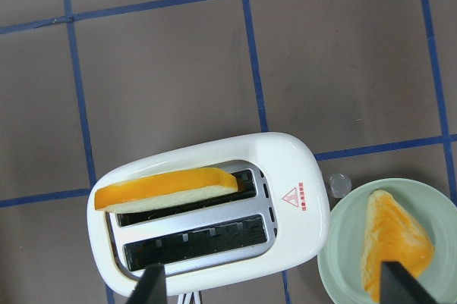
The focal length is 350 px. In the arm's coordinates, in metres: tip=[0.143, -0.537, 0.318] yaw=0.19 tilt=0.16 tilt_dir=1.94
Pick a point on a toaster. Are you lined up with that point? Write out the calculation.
Toaster: at (259, 230)
Going straight down, the gripper lands at: (263, 215)
Error right in the picture ≈ -0.005 m
Error up in the picture ≈ -0.019 m
Picture right, in the arm's axes = (cos(yaw), sin(yaw)) = (cos(0.19), sin(0.19)) = (0.982, 0.189)
Picture up, in the arm's axes = (-sin(yaw), cos(yaw)) = (-0.189, 0.982)
Move = error right × picture right + error up × picture up = -0.005 × (0.982, 0.189) + (-0.019) × (-0.189, 0.982) = (-0.001, -0.020) m
Goal = tip + move = (0.143, -0.537) + (-0.001, -0.020) = (0.142, -0.557) m
Length of the move = √((-0.001)² + (-0.020)²) = 0.02002 m
Lined up (within 0.02 m)? 0.02002 ≥ 0.02, so no
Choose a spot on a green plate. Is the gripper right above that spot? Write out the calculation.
Green plate: at (445, 277)
Going straight down, the gripper lands at: (263, 215)
Error right in the picture ≈ 0.241 m
Error up in the picture ≈ -0.109 m
Picture right, in the arm's axes = (cos(yaw), sin(yaw)) = (cos(0.19), sin(0.19)) = (0.982, 0.189)
Picture up, in the arm's axes = (-sin(yaw), cos(yaw)) = (-0.189, 0.982)
Move = error right × picture right + error up × picture up = 0.241 × (0.982, 0.189) + (-0.109) × (-0.189, 0.982) = (0.257, -0.061) m
Goal = tip + move = (0.143, -0.537) + (0.257, -0.061) = (0.400, -0.598) m
Length of the move = √(0.257² + (-0.061)²) = 0.264 m
Lined up (within 0.02 m)? 0.264 ≥ 0.02, so no
